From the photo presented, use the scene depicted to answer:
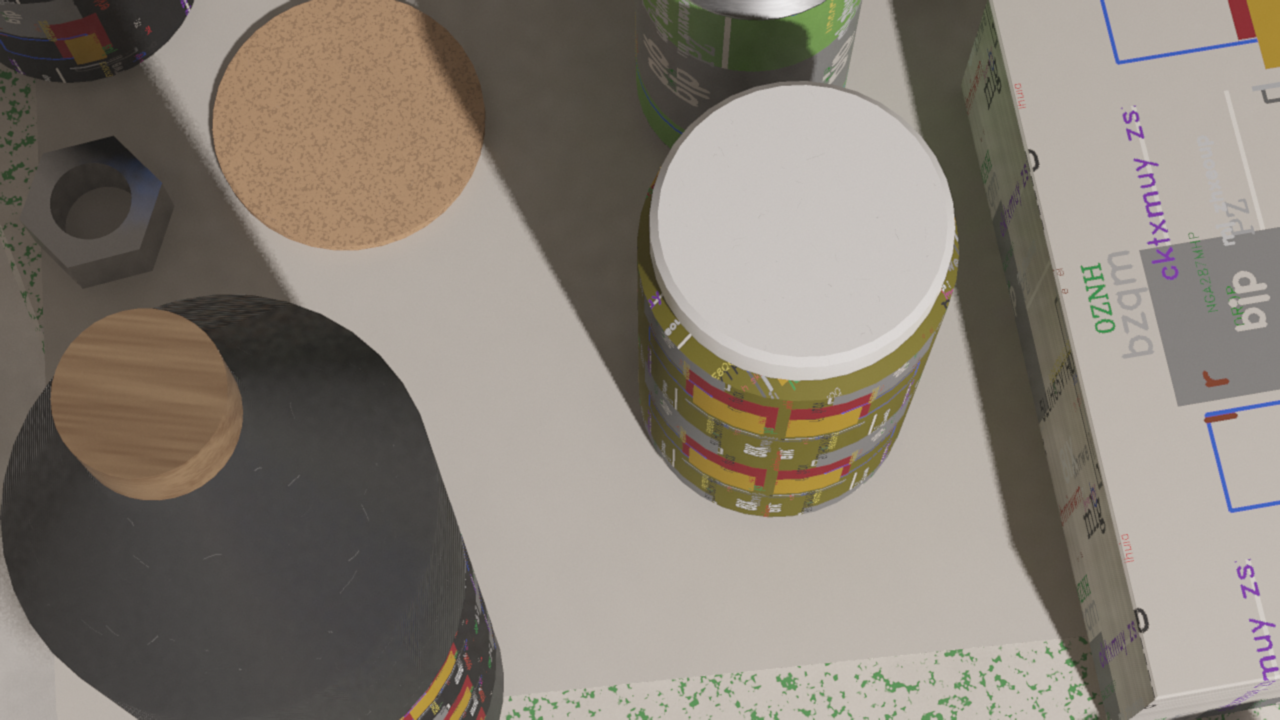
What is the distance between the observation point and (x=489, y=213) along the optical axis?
74.4 cm

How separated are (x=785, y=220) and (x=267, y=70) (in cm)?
23.9

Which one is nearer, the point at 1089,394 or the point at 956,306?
the point at 1089,394

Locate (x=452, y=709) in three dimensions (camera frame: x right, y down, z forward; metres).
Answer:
(-0.047, 0.087, 0.592)

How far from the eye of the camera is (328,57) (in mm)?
755

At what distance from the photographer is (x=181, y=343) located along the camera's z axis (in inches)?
15.96

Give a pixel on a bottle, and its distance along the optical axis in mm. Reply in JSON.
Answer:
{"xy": [244, 525], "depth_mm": 431}

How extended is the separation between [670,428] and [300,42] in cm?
18.9

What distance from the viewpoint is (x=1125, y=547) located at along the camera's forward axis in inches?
25.39

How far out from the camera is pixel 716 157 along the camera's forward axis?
0.585 metres

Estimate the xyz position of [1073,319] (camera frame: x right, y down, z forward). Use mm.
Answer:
(121, -11, 664)

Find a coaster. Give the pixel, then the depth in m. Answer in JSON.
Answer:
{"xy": [349, 123], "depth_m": 0.748}

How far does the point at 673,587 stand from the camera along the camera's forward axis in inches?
27.90

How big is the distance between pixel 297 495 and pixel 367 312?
300 mm

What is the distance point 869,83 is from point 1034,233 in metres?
0.097

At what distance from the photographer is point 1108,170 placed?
67.7 centimetres

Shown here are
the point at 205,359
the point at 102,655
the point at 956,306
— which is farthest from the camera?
the point at 956,306

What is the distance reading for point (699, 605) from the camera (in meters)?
0.707

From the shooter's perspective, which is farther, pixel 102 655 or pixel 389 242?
pixel 389 242
